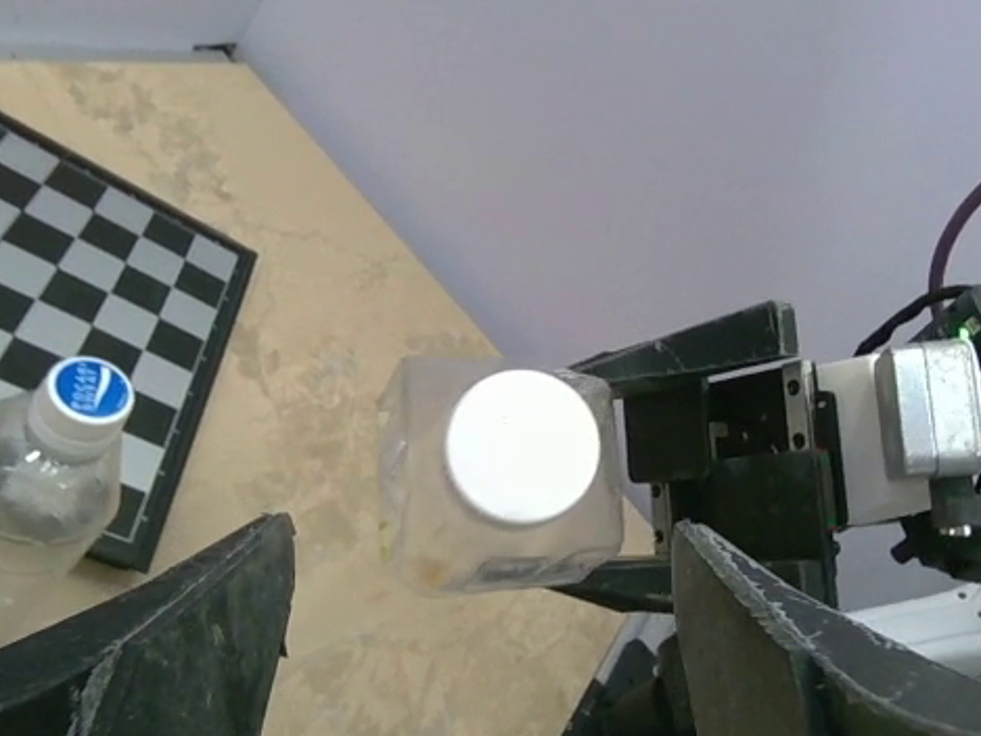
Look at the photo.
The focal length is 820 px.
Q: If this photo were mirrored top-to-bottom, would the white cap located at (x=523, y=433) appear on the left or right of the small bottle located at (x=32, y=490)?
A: right
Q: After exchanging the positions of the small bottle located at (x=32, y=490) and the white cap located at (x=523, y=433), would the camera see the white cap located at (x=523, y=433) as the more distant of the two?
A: yes
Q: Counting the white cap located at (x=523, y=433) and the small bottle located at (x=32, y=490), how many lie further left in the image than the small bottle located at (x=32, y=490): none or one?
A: none
